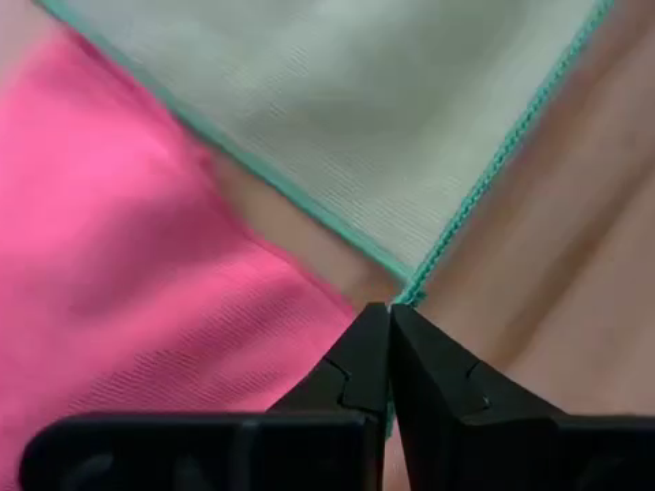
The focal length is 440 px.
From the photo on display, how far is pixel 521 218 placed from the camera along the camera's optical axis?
201mm

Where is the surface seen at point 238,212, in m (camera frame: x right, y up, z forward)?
(-0.038, 0.014, 0.191)

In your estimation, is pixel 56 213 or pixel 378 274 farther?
pixel 378 274

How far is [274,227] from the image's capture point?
19.3 centimetres

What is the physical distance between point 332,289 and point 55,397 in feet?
0.36

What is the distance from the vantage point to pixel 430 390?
6.8 centimetres

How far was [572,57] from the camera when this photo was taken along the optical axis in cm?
20.1

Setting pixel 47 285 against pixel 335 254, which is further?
pixel 335 254

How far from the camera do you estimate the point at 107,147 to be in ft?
0.58

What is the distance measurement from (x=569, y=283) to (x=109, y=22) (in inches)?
9.16

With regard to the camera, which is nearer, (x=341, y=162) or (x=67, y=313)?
(x=67, y=313)

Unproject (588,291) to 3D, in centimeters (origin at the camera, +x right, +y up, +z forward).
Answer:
(12.7, -2.2, 20.5)

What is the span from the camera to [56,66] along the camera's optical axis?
18.3cm

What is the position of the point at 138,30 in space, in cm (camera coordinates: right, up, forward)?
(-7.7, 8.8, 18.6)

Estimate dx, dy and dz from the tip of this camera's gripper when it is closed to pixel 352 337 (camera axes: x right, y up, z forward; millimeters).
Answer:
(-12, 3, -25)

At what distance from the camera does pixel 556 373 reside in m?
0.21

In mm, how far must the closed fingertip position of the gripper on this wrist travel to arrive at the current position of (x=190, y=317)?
94

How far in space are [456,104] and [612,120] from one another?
7.9cm

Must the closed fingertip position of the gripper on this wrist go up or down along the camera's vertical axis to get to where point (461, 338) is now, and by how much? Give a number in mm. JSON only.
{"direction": "down", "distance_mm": 23}

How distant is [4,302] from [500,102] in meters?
0.22

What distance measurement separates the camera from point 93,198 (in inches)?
6.61

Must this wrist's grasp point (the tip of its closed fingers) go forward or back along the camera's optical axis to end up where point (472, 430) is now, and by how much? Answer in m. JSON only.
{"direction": "back", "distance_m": 0.056}

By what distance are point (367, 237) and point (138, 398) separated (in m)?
0.11

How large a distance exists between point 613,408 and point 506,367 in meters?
0.06

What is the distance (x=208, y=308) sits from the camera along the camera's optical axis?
0.17m
